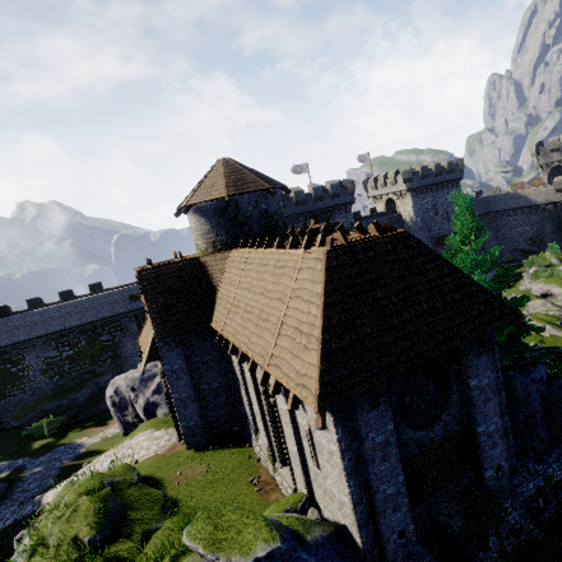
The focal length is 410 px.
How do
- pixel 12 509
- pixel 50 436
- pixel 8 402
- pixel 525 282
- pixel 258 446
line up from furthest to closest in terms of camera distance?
pixel 8 402 → pixel 525 282 → pixel 50 436 → pixel 12 509 → pixel 258 446

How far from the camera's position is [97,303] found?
4552 cm

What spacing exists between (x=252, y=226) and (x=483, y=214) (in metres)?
53.8

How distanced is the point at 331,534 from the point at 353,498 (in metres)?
1.22

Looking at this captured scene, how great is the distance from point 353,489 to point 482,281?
897 centimetres

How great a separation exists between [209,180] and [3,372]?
113 feet

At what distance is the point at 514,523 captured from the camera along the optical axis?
12.3 meters

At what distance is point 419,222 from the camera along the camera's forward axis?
185 ft

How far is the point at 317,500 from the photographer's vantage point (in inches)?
528

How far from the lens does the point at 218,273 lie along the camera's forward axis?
2147 cm

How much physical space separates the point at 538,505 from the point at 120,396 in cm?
2463

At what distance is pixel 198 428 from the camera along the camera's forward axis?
21.2 meters

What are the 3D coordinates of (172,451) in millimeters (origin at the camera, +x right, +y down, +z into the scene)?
(-5316, 8550, 21786)

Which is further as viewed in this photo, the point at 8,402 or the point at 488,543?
the point at 8,402

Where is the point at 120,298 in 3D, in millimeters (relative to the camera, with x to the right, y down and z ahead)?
(-17014, 1762, 46254)

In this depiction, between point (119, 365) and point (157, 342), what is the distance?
30130 mm

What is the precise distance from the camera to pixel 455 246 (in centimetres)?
1544

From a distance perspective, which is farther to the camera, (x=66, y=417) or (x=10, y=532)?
(x=66, y=417)

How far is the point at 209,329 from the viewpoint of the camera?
69.6 ft

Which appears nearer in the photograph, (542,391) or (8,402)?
(542,391)

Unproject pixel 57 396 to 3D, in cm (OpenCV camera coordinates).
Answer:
(-2031, 1056, 4076)

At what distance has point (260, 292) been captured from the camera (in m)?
15.4

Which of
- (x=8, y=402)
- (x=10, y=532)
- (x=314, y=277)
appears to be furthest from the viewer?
(x=8, y=402)
